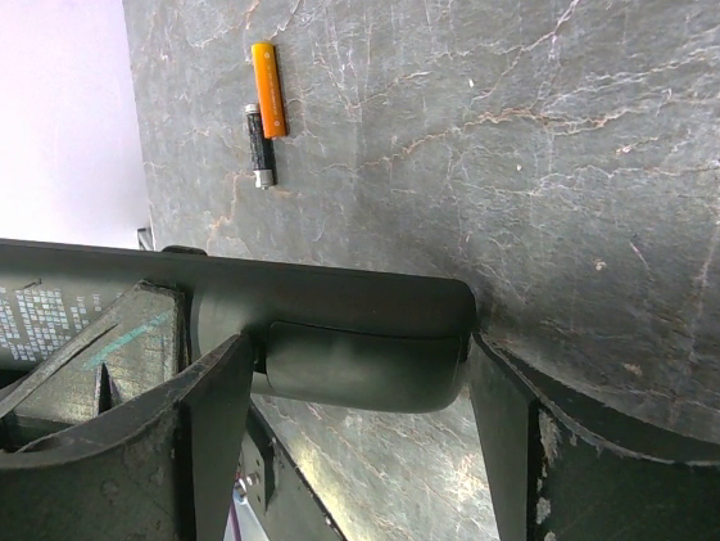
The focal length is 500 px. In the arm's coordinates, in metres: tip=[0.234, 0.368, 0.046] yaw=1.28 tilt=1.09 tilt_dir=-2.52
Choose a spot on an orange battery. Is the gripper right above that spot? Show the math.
Orange battery: pixel (263, 58)
Where the gripper would land: (358, 345)
Offset right in the image ≈ -0.121 m
Offset up in the image ≈ 0.091 m
Image right, in the arm's axes = (cos(yaw), sin(yaw)) = (cos(1.28), sin(1.28)) = (0.287, 0.958)
Image up, in the arm's axes = (-sin(yaw), cos(yaw)) = (-0.958, 0.287)
Move = offset right × image right + offset up × image up = -0.121 × (0.287, 0.958) + 0.091 × (-0.958, 0.287) = (-0.122, -0.090) m
Target = tip + move = (0.234, 0.368) + (-0.122, -0.090) = (0.112, 0.278) m
Length of the move = √((-0.122)² + (-0.090)²) = 0.152 m
Lined up (within 0.02 m)? 0.152 ≥ 0.02, so no
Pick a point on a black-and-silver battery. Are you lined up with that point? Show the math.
Black-and-silver battery: pixel (261, 147)
Where the gripper would land: (358, 345)
Offset right in the image ≈ -0.136 m
Offset up in the image ≈ 0.051 m
Image right, in the arm's axes = (cos(yaw), sin(yaw)) = (cos(1.28), sin(1.28)) = (0.287, 0.958)
Image up, in the arm's axes = (-sin(yaw), cos(yaw)) = (-0.958, 0.287)
Move = offset right × image right + offset up × image up = -0.136 × (0.287, 0.958) + 0.051 × (-0.958, 0.287) = (-0.088, -0.116) m
Target = tip + move = (0.234, 0.368) + (-0.088, -0.116) = (0.146, 0.252) m
Length of the move = √((-0.088)² + (-0.116)²) = 0.146 m
Lined up (within 0.02 m)? 0.146 ≥ 0.02, so no
